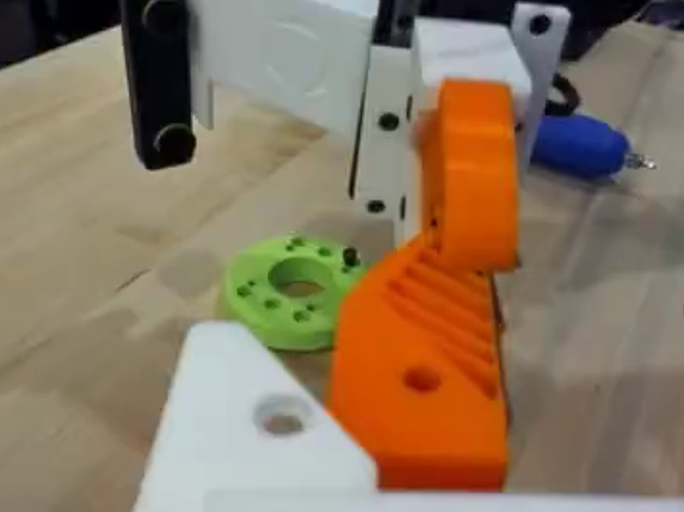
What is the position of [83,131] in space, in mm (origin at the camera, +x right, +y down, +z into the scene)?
(-212, -103, 586)

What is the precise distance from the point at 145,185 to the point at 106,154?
2.30 inches

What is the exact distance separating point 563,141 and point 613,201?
6.1 centimetres

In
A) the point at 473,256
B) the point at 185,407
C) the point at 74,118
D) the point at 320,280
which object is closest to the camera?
the point at 185,407

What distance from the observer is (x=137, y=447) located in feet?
1.120

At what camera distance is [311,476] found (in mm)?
121

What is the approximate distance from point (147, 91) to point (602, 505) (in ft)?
0.915

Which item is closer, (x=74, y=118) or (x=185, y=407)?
(x=185, y=407)

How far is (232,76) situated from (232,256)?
17.1 cm

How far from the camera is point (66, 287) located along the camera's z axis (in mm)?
431

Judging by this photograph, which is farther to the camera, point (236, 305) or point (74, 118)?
point (74, 118)

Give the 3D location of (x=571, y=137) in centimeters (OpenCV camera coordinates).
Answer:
(18.0, -9.3, 54.3)

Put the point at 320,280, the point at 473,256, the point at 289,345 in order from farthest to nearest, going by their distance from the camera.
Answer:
the point at 320,280, the point at 289,345, the point at 473,256

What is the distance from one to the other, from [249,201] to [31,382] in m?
0.202

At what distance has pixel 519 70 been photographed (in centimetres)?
20.3

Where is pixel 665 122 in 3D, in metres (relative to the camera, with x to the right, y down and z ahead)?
(0.309, -0.128, 0.657)

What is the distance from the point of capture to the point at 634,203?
21.24 inches

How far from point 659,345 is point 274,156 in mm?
319

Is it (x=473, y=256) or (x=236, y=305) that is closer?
(x=473, y=256)

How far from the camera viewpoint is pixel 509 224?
0.176m

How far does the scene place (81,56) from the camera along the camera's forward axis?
71.0 centimetres

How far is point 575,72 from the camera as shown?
0.746 m

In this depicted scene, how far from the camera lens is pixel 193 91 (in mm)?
335
